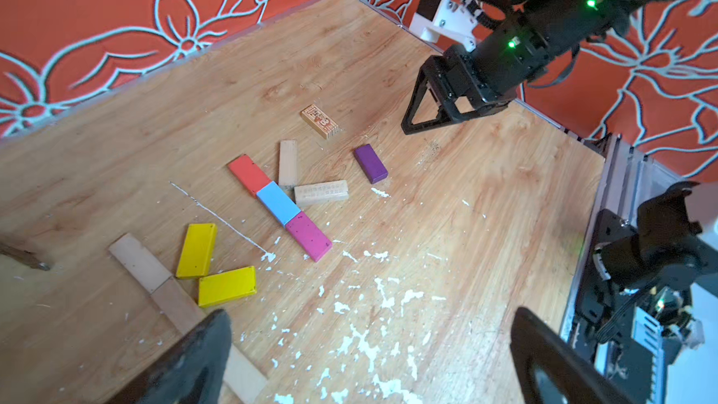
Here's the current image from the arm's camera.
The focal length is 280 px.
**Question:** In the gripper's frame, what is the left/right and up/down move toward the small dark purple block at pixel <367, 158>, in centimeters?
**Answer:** Left 0.5 centimetres and down 10.3 centimetres.

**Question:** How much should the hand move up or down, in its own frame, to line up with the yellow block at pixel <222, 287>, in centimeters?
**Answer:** Down 16.9 centimetres.

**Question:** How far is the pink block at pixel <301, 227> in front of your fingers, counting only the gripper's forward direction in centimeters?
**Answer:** Approx. 22.7 centimetres.

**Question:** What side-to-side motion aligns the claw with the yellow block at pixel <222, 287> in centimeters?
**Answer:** Left 16.8 centimetres.

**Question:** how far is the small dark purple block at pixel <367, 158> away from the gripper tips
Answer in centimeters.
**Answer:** Approx. 35.1 centimetres.

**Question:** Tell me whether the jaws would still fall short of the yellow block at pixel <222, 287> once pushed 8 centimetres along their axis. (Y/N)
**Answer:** Y.

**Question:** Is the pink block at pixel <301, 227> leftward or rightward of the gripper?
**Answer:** Left.

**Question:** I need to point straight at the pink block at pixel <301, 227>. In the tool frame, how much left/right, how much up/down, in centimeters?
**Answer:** Left 9.0 centimetres and down 14.4 centimetres.

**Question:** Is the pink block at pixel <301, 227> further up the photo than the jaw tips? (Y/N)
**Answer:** Y.

